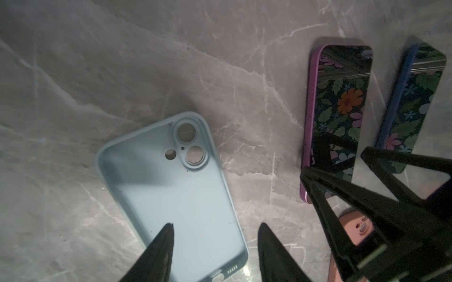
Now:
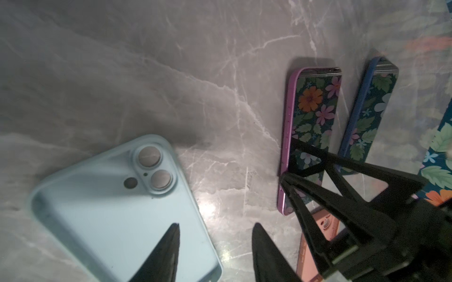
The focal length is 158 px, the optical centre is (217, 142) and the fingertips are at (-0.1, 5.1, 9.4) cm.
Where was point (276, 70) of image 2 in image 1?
[303, 58]
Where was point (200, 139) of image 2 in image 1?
[230, 120]
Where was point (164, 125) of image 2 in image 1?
[200, 105]
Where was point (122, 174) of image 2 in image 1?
[164, 146]
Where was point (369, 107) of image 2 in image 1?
[412, 109]
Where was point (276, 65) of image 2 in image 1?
[303, 53]
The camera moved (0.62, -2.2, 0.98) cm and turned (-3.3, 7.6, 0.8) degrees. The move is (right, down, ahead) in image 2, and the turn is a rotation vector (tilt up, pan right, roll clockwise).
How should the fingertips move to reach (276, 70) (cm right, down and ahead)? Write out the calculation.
In image 1: (303, 58)
Lens distortion: small
Without the rotation = (303, 58) rotated by (3.3, -7.6, -0.8) degrees = (279, 50)
Shift in y = 50 - 70 = -20 px
Pixels from centre = 50 - 142 = -92 px
Depth = (focal length × move down - pixels from centre × move ahead) / shift = (158 × (-2.2) - (-92) × 0.98) / (-20) = (-347.6 - (-90.16)) / (-20) = -257.44 / (-20) = 12.9 cm
Right of the camera ≈ 4.8 cm
Down from the camera ≈ -5.5 cm
From the fingertips = (right, down, depth) - fingertips = (4.8, -5.5, 12.9) - (-0.1, 5.1, 9.4) = (4.9, -10.6, 3.5) cm
If I closed now, would that point be between the fingertips? no
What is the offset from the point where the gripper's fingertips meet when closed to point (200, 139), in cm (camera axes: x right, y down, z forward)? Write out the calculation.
In image 1: (230, 120)
Lens distortion: small
Without the rotation = (230, 120) rotated by (3.3, -7.6, -0.8) degrees = (209, 111)
Shift in y = 111 - 139 = -28 px
Pixels from centre = 111 - 142 = -31 px
Depth = (focal length × move down - pixels from centre × move ahead) / shift = (158 × (-2.2) - (-31) × 0.98) / (-28) = (-347.6 - (-30.38)) / (-28) = -317.22 / (-28) = 11.3 cm
Right of the camera = (x - centre x) × depth / focal length = (200 - 217) × 11.3 / 158 = -1.2 cm
Down from the camera = (y - centre y) × depth / focal length = (139 - 142) × 11.3 / 158 = -0.2 cm
From the fingertips = (right, down, depth) - fingertips = (-1.2, -0.2, 11.3) - (-0.1, 5.1, 9.4) = (-1.1, -5.3, 1.9) cm
If I closed now, would that point be between the fingertips? no
